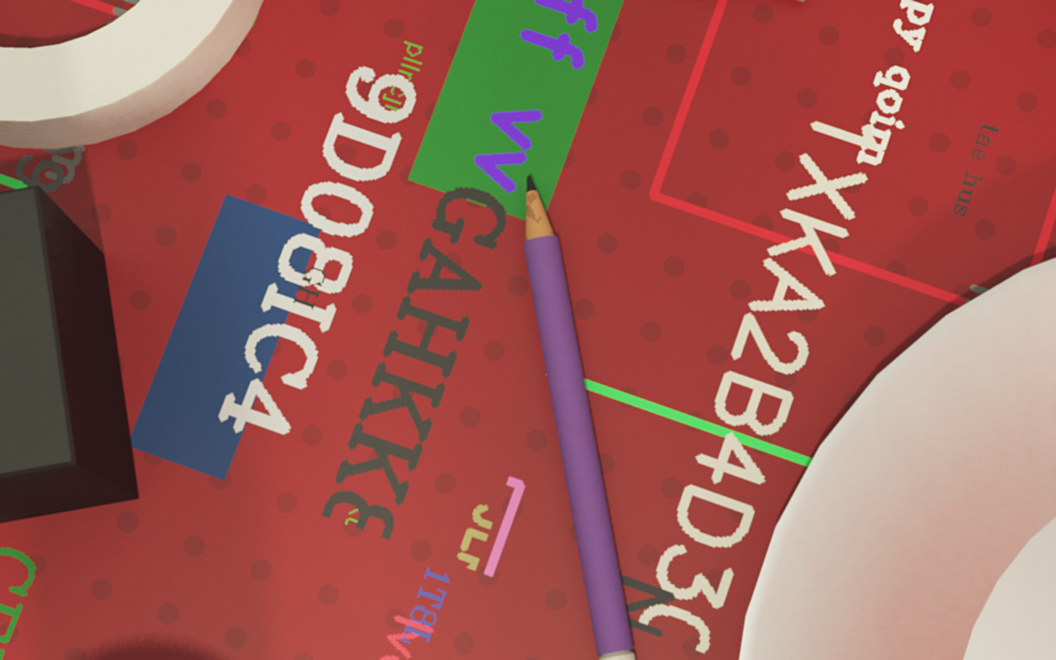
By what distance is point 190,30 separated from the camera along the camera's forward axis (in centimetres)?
49.6

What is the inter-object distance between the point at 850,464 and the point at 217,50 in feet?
0.582

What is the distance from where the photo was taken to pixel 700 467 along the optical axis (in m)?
0.500

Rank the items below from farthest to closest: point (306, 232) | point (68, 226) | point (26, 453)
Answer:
point (306, 232), point (68, 226), point (26, 453)

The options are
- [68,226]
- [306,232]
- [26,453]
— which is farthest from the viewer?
[306,232]

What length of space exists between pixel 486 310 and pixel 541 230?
0.076 feet

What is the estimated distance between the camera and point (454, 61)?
51.9 cm

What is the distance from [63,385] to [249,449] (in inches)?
2.87

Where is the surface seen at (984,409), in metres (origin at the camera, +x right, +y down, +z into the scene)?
(0.104, 0.018, 0.487)

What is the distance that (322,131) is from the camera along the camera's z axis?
1.693 feet

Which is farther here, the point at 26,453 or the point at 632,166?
the point at 632,166

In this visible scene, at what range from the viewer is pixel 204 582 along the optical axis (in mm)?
497

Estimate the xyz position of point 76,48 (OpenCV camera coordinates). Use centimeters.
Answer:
(-10.5, -6.5, 49.6)

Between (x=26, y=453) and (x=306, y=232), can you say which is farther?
(x=306, y=232)

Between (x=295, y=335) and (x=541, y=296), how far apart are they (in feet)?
0.195

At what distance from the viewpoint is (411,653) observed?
0.493 m

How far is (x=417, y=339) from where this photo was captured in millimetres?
506

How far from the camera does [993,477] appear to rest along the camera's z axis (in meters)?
0.489

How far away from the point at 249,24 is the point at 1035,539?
22.2 cm

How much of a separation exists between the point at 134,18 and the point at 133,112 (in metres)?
0.023

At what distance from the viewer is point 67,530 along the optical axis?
1.638ft

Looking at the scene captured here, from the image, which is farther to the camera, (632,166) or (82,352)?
(632,166)

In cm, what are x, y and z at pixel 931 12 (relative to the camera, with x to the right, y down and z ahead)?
(9.8, -7.7, 51.9)
